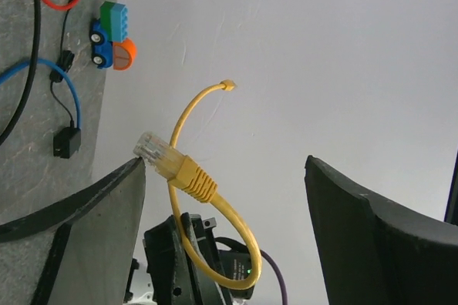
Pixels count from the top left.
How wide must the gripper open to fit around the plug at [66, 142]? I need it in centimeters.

About 4.4 centimeters across.

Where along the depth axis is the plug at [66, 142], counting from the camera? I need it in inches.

Close to 21.0 inches.

